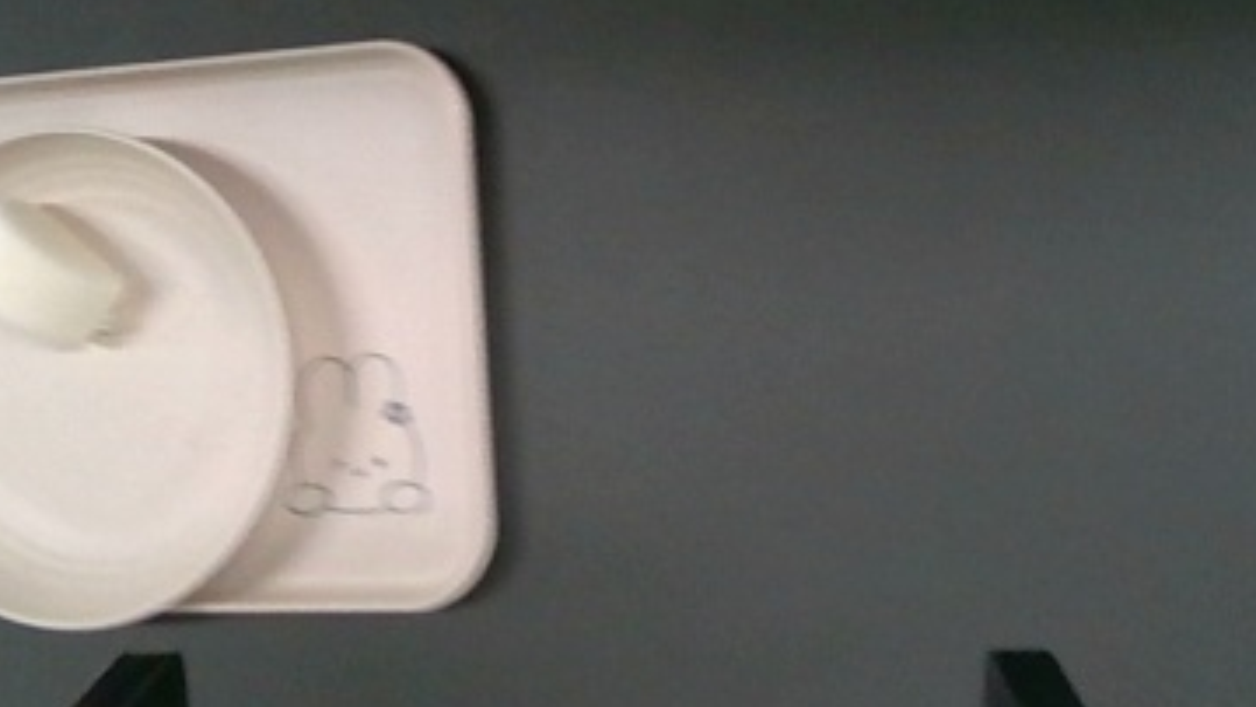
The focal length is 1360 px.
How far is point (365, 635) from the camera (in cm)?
53.7
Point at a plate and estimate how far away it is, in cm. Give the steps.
Location: (75, 488)
Opposite edges: (73, 131), (73, 628)
Size in the image = 628 - 131 = 497 px
Real size: about 20.3 cm
Distance from the camera = focal length * real size / size in the image = 1360 * 20.3 / 497 = 55.5 cm
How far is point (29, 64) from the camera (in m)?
0.57
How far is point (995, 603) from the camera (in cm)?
49.1
